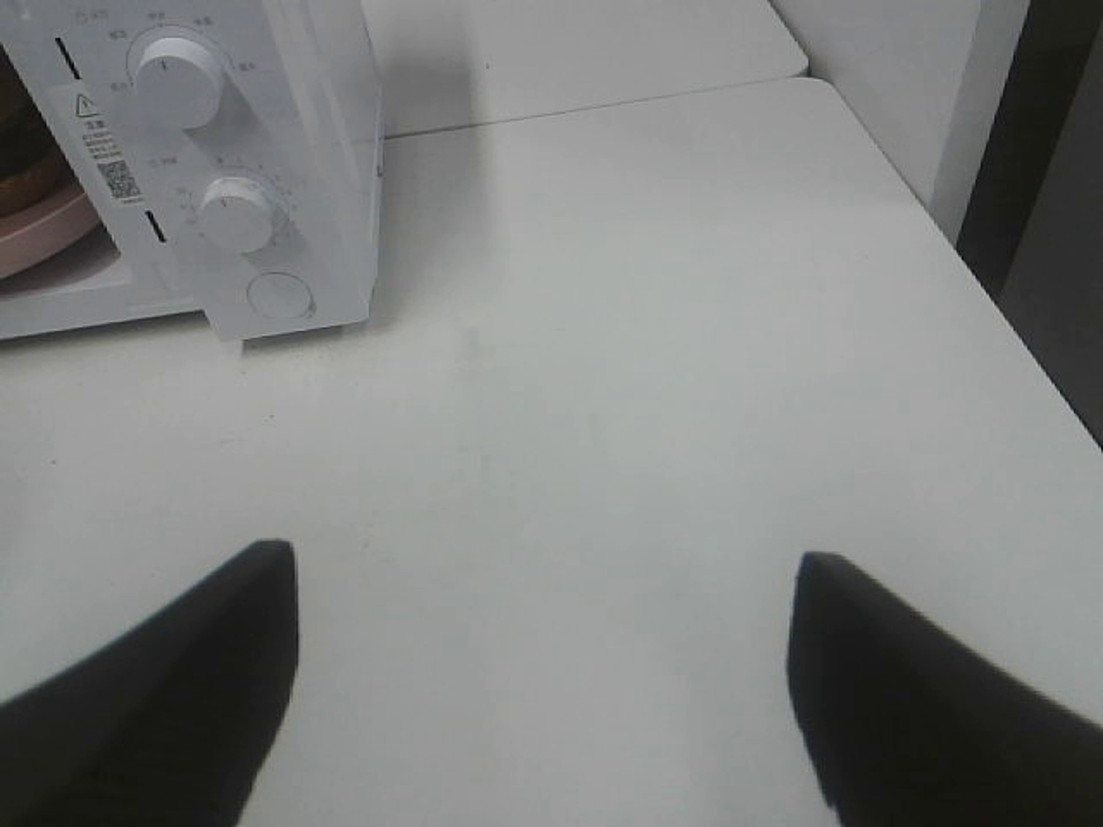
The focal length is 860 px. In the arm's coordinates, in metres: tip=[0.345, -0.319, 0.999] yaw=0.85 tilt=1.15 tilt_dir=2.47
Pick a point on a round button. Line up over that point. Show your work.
Round button: at (178, 78)
Spot straight below the gripper: below the picture
Offset right in the picture ≈ -0.167 m
Offset up in the picture ≈ 0.303 m
Picture right, in the arm's axes = (cos(yaw), sin(yaw)) = (cos(0.85), sin(0.85)) = (0.660, 0.751)
Picture up, in the arm's axes = (-sin(yaw), cos(yaw)) = (-0.751, 0.660)
Move = offset right * picture right + offset up * picture up = -0.167 * (0.660, 0.751) + 0.303 * (-0.751, 0.660) = (-0.338, 0.075) m
Goal = tip + move = (0.345, -0.319) + (-0.338, 0.075) = (0.007, -0.244) m
Length of the move = sqrt((-0.338)^2 + 0.075^2) = 0.346 m
Lined up already (within 0.02 m)? 0.346 >= 0.02, so no
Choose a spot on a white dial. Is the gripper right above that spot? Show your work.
White dial: at (238, 216)
Spot straight below the gripper: below the picture
Offset right in the picture ≈ -0.165 m
Offset up in the picture ≈ 0.305 m
Picture right, in the arm's axes = (cos(yaw), sin(yaw)) = (cos(0.85), sin(0.85)) = (0.660, 0.751)
Picture up, in the arm's axes = (-sin(yaw), cos(yaw)) = (-0.751, 0.660)
Move = offset right * picture right + offset up * picture up = -0.165 * (0.660, 0.751) + 0.305 * (-0.751, 0.660) = (-0.338, 0.077) m
Goal = tip + move = (0.345, -0.319) + (-0.338, 0.077) = (0.007, -0.242) m
Length of the move = sqrt((-0.338)^2 + 0.077^2) = 0.347 m
Lined up (within 0.02 m)? 0.347 >= 0.02, so no
